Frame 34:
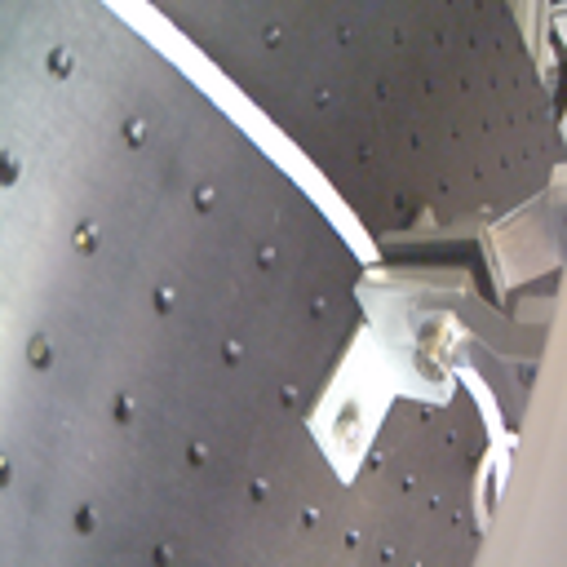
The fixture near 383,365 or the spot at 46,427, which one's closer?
The spot at 46,427.

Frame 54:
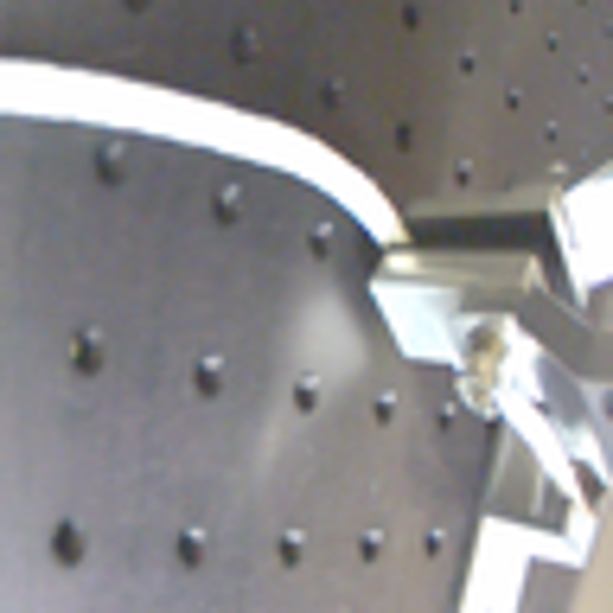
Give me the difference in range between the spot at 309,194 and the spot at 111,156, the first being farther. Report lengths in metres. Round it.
0.03 m.

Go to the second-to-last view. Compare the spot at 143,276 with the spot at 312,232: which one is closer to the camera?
The spot at 143,276.

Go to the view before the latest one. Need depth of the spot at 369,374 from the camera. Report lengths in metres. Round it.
0.17 m.

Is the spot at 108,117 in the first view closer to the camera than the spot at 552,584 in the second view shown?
Yes.

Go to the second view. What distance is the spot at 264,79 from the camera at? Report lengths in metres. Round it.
0.13 m.

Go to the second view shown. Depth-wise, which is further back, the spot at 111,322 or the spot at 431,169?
The spot at 431,169.

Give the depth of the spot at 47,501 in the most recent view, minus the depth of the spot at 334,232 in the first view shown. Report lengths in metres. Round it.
-0.06 m.

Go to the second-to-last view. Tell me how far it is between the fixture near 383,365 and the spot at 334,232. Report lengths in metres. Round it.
0.04 m.

